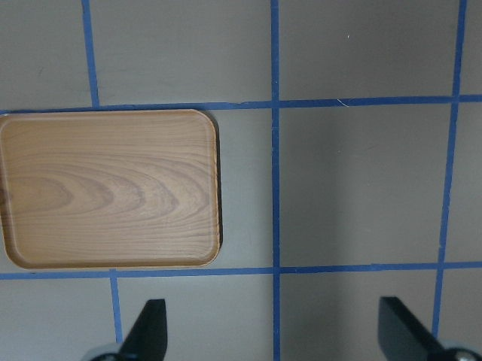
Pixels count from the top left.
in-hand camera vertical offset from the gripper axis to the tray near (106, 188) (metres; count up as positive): 0.013
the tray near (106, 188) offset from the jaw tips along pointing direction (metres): 0.335
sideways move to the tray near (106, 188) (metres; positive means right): -0.205
